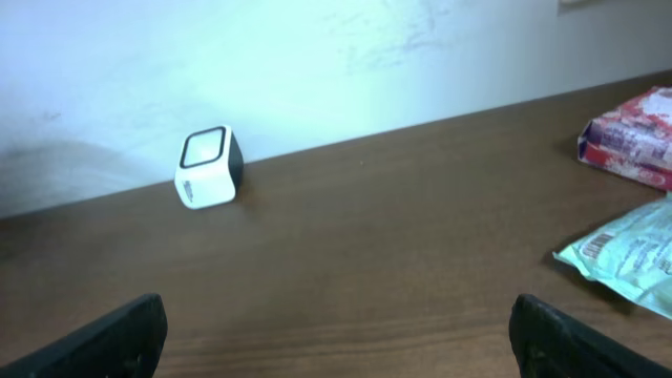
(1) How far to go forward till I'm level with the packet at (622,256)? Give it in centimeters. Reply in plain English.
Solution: The gripper's remaining advance to be level with the packet at (622,256) is 13.0 centimeters.
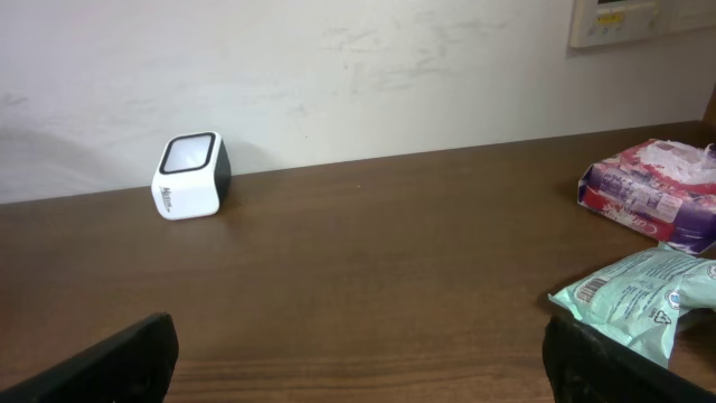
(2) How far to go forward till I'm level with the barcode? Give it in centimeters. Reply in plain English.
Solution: The gripper's remaining advance to be level with the barcode is 15.3 centimeters.
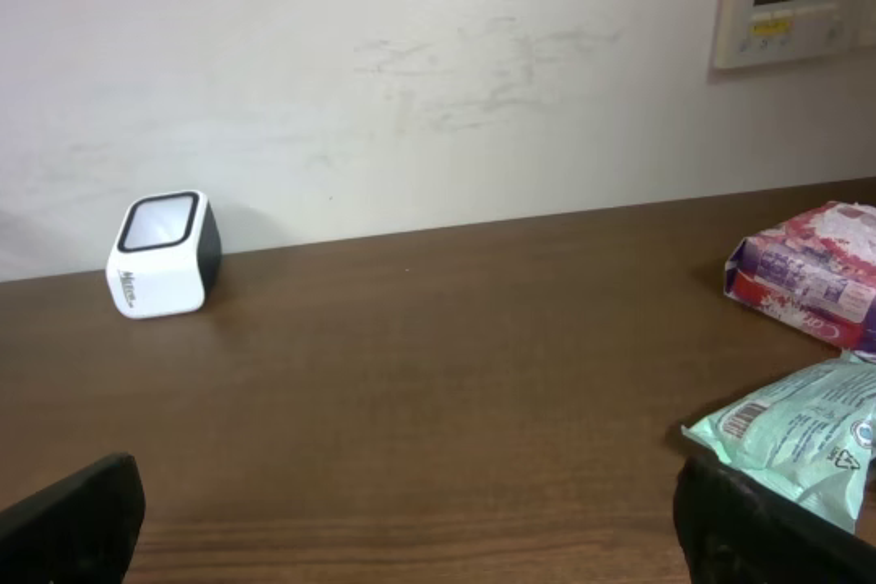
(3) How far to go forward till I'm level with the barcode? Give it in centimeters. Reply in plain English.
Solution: The gripper's remaining advance to be level with the barcode is 15.5 centimeters.
